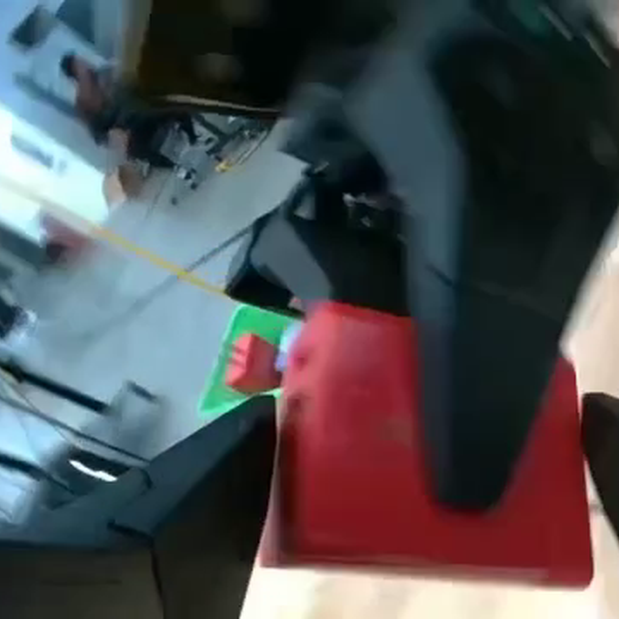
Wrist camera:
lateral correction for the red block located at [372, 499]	left
